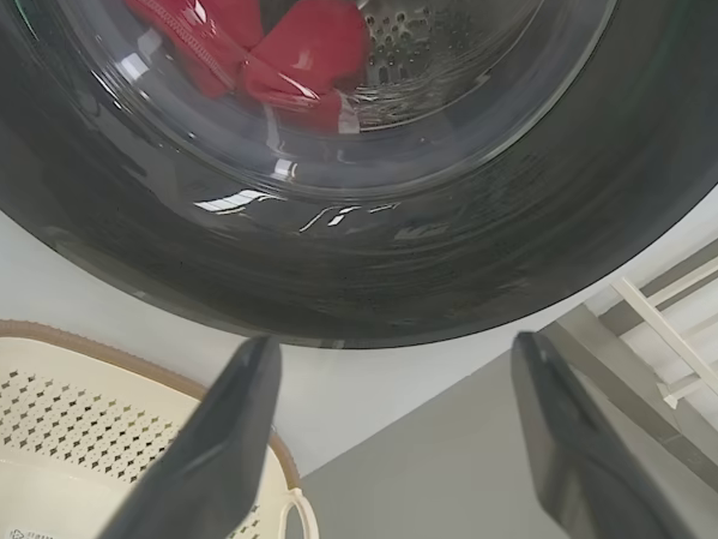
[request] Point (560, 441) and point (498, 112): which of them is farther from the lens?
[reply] point (498, 112)
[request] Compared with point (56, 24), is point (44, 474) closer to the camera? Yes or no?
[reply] no
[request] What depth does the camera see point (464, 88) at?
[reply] 0.405 m
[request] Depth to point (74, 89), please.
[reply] 0.347 m
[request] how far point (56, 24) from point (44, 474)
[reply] 0.384 m
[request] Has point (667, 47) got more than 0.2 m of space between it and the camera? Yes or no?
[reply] yes
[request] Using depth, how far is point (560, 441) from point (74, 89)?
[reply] 0.352 m
